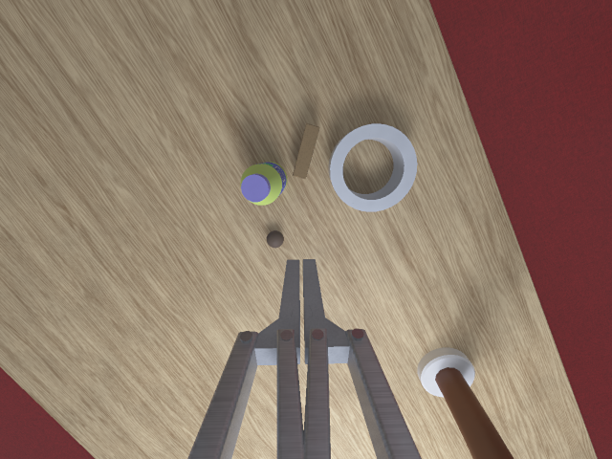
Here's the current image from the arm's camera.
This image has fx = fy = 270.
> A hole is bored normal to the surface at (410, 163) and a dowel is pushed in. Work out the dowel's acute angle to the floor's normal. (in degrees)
0
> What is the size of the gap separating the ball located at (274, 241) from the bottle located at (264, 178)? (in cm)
5.0
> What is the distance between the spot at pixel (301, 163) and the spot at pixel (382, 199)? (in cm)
11.3
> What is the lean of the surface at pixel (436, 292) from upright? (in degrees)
90
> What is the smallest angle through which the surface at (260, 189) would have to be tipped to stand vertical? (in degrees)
90
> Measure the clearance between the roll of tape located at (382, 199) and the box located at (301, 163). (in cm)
2.5
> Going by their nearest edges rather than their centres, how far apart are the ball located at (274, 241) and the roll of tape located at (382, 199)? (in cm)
10.1
